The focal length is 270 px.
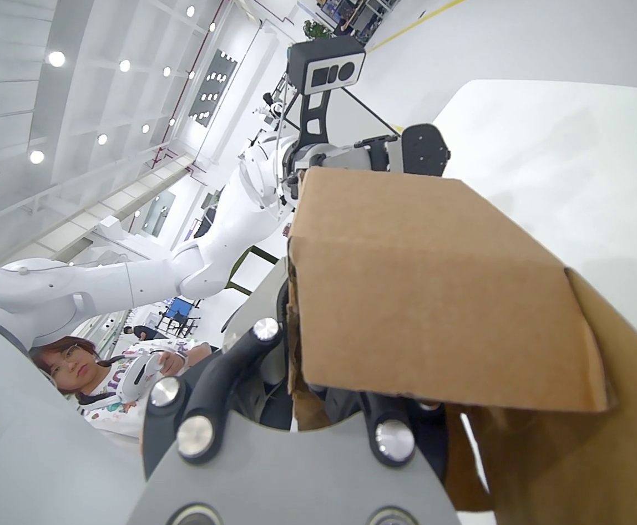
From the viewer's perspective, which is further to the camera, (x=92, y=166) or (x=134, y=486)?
(x=92, y=166)

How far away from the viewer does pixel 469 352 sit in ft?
0.212

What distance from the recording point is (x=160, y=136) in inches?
229.86

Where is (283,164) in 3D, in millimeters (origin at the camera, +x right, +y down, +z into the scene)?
(-42, -120, 311)

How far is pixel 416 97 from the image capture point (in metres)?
1.715

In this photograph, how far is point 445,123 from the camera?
0.457 meters

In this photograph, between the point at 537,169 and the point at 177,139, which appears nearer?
the point at 537,169

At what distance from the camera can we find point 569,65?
0.865 m

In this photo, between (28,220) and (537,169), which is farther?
(28,220)

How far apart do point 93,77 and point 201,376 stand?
19.225 feet

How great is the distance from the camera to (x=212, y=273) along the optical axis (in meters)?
0.484

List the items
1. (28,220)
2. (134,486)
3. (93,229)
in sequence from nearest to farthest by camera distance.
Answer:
(134,486) → (28,220) → (93,229)

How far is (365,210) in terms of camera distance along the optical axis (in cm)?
9.3

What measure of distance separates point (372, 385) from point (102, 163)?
266.90 inches

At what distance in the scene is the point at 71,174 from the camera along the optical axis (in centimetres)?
431.1

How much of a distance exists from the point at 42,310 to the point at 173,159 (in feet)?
22.497

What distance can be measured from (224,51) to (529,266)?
7189 millimetres

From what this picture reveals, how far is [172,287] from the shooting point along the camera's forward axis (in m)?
0.492

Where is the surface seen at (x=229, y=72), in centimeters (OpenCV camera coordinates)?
(-190.8, -411.6, 531.6)

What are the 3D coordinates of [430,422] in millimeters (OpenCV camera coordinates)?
(28, 40, 66)

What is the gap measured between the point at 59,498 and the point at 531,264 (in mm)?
510

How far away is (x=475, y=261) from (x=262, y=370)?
71mm

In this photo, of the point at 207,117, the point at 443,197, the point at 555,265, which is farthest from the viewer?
the point at 207,117
